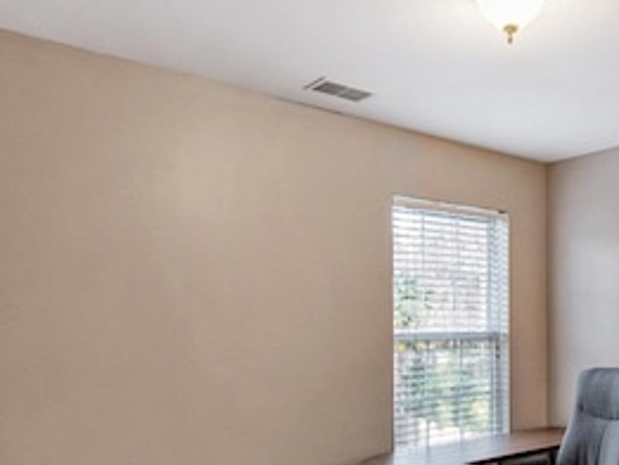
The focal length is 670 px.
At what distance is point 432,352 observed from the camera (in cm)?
361

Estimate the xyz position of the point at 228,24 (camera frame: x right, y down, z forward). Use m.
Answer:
(-0.24, -0.70, 2.60)

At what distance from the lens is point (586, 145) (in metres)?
3.76

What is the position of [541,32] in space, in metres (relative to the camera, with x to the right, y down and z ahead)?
(0.84, -0.72, 2.44)

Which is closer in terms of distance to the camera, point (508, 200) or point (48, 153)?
point (48, 153)

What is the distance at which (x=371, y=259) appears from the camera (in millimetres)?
3421

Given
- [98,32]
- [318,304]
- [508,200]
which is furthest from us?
[508,200]

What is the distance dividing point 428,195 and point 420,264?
1.22ft

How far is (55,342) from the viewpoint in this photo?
8.84 feet

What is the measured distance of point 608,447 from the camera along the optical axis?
2.72 metres

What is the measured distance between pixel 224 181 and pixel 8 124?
30.3 inches

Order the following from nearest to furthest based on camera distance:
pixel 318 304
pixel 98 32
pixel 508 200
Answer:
pixel 98 32, pixel 318 304, pixel 508 200

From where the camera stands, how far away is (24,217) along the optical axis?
107 inches

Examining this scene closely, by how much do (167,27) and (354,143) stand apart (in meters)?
1.09

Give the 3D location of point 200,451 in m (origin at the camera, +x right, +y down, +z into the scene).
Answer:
(-0.44, 0.92, 2.88)

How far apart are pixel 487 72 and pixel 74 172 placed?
1.63 meters

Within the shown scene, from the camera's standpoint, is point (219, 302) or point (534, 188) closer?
point (219, 302)

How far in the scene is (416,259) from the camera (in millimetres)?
3617

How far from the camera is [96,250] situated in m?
2.81

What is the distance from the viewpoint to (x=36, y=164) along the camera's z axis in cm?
276

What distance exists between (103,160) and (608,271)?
2.62 m

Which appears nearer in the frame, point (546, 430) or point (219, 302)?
point (219, 302)

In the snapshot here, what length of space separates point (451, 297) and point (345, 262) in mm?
756
